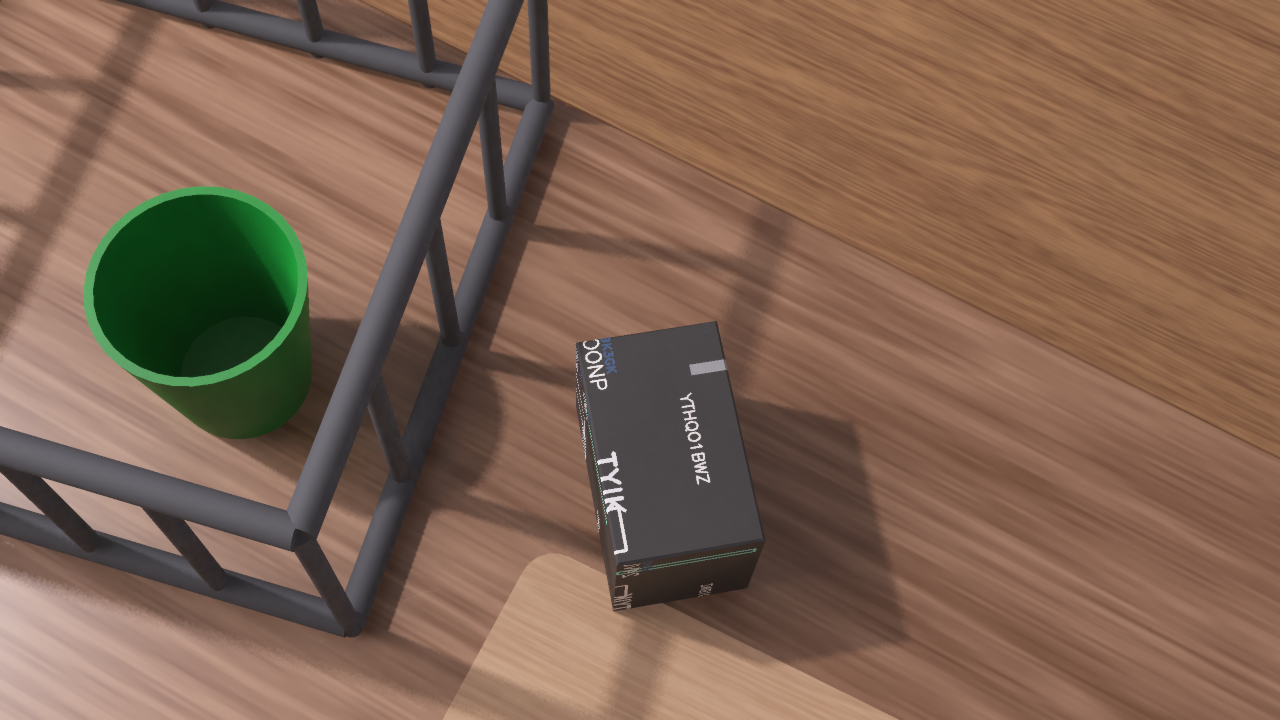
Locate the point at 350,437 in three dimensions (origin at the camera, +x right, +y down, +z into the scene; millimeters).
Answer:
(-81, 22, 447)

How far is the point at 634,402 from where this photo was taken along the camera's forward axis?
1.679 feet

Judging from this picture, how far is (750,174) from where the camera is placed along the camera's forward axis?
1.446 m

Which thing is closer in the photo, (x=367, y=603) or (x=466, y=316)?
(x=367, y=603)

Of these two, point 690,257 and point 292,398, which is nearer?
point 292,398

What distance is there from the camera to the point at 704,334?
522 millimetres

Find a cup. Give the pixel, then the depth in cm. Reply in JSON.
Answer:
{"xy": [206, 308], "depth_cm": 57.0}

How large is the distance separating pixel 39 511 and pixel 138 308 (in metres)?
0.083

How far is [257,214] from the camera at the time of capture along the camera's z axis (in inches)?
20.44

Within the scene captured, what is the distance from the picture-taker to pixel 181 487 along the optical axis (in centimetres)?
43.7

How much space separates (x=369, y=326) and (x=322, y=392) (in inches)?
4.94

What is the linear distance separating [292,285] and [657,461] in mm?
140

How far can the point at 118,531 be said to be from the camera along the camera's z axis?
1.813 ft

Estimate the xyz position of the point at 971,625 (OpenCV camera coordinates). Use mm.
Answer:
(115, 92, 550)

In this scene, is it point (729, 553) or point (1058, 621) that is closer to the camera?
point (729, 553)

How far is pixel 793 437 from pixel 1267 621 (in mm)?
177

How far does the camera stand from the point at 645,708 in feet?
1.754

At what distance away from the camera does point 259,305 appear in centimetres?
57.3
